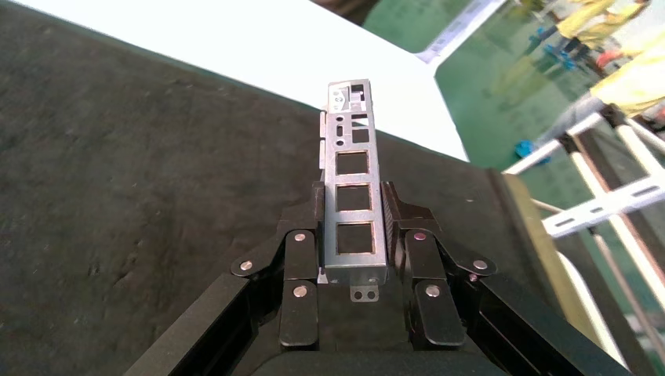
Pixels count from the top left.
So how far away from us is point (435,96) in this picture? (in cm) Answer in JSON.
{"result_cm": 68.6}
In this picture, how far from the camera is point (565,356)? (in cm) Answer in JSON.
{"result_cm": 7.4}
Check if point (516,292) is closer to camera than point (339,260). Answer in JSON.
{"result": true}
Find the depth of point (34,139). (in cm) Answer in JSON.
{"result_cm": 16.1}
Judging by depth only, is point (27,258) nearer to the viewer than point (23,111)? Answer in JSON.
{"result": true}
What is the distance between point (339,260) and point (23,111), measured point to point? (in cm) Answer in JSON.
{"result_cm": 17.0}
